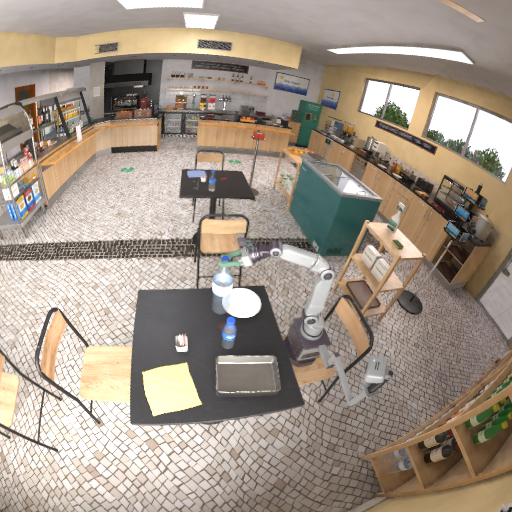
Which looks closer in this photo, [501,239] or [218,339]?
[218,339]

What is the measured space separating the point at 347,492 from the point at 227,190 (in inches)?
105.13

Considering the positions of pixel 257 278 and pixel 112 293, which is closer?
pixel 112 293

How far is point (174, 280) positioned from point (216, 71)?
22.736 ft

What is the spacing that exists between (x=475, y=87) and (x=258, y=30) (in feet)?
14.187

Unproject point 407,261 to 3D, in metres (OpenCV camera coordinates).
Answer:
(2.302, 0.084, 3.271)

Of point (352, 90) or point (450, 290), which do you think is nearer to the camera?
point (450, 290)

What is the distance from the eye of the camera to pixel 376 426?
140.9 centimetres

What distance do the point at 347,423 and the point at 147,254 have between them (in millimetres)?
2462

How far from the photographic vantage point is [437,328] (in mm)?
2275

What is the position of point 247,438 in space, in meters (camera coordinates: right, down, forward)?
(-0.055, 1.183, 1.298)

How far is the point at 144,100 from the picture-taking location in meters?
5.724

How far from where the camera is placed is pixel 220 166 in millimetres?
4903

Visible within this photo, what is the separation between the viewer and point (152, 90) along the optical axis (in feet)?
19.289

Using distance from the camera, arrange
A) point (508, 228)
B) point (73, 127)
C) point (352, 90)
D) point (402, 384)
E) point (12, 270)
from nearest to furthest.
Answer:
point (402, 384) < point (12, 270) < point (508, 228) < point (73, 127) < point (352, 90)

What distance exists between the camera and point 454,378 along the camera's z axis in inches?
68.64

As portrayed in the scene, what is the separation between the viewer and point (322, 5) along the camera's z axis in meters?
1.856

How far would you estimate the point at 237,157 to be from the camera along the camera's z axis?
18.304 feet

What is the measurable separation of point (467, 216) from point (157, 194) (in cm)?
402.1

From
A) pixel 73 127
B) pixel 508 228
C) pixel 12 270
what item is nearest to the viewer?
pixel 12 270

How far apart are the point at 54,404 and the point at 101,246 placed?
5.947 feet

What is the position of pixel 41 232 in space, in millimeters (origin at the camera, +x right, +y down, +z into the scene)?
(-2873, -315, 2422)

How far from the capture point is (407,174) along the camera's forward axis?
149.80 inches
